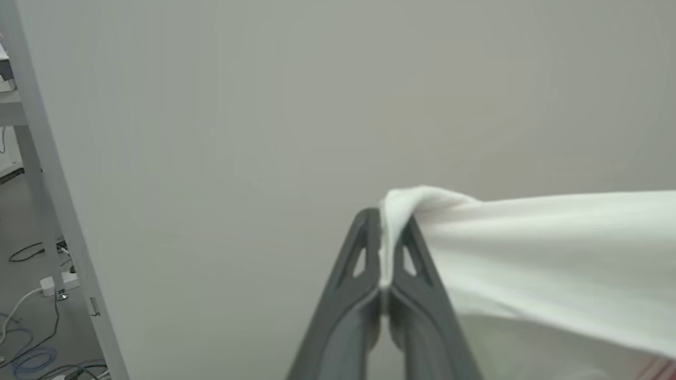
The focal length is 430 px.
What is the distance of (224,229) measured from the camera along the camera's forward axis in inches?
24.90

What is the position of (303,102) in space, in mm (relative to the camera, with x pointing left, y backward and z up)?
(45, -569, 116)

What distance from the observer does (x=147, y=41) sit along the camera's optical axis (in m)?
0.539

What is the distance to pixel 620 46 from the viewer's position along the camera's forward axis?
547 millimetres

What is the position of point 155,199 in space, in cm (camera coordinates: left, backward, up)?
(25.5, -61.7, -1.3)

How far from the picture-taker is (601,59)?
0.553 meters

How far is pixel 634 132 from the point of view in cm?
58.8

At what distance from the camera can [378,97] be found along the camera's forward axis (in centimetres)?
56.8

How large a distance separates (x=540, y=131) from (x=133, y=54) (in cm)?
54.7

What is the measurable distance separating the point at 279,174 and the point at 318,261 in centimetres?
14.6

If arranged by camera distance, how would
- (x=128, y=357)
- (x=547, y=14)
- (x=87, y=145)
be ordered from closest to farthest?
(x=547, y=14) → (x=87, y=145) → (x=128, y=357)

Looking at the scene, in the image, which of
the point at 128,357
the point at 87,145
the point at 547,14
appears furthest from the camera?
the point at 128,357

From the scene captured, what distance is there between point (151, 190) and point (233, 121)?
0.513 ft

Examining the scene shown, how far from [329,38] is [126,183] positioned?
341 millimetres

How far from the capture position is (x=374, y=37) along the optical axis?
1.774 ft

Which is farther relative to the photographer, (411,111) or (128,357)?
(128,357)

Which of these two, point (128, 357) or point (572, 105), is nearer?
point (572, 105)

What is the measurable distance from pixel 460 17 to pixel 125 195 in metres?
0.510

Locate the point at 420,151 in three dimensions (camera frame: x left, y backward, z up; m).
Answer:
(-0.114, -0.593, 0.055)

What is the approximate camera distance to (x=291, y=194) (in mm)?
614

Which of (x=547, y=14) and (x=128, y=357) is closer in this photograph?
(x=547, y=14)

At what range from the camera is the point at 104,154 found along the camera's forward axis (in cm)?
59.3

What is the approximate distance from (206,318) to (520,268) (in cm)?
65.1
